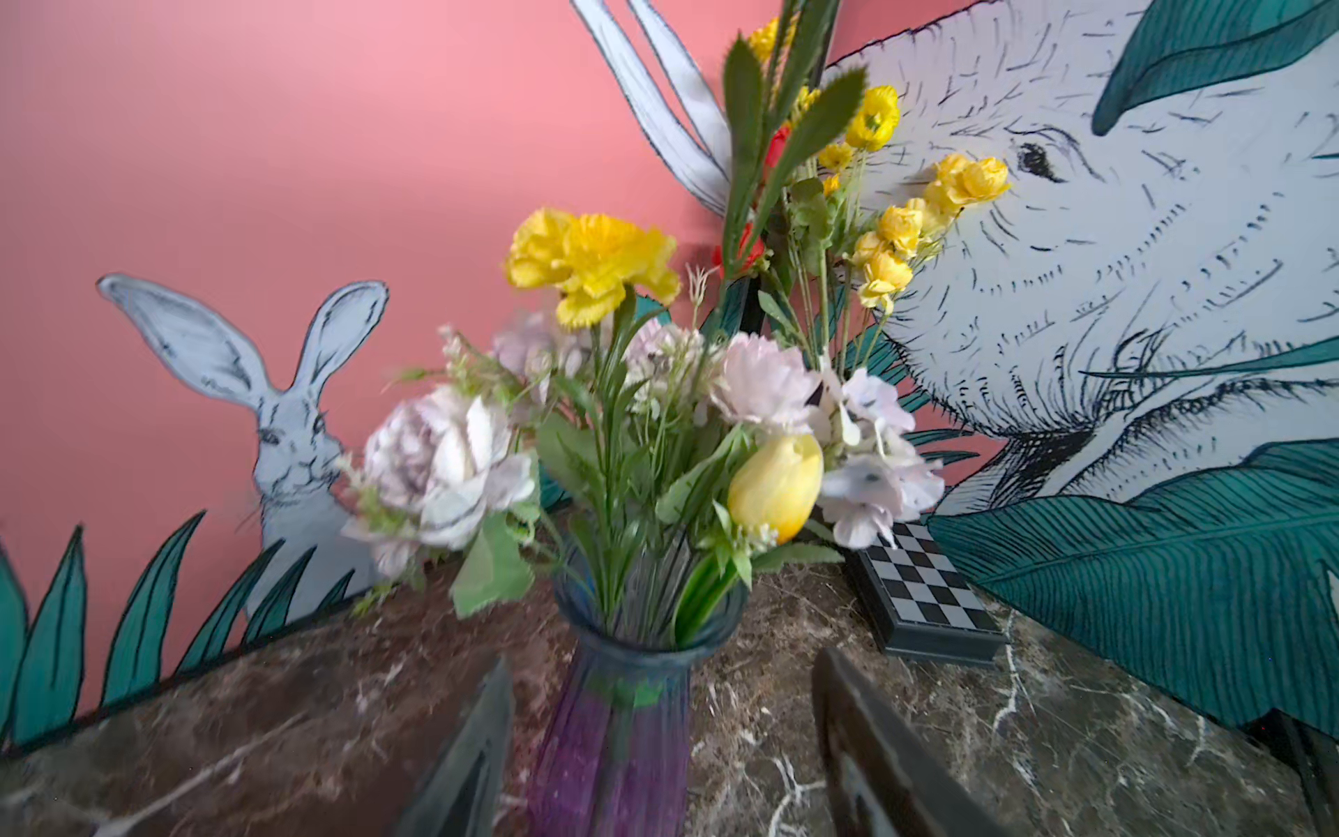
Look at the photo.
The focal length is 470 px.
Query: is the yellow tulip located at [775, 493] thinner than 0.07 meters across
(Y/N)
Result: Y
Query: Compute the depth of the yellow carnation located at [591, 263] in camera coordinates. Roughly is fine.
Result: Approximately 17 centimeters
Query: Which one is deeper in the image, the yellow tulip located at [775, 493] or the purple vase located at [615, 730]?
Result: The purple vase
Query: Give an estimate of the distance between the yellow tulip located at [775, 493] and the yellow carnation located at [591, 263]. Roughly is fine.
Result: Approximately 11 centimeters
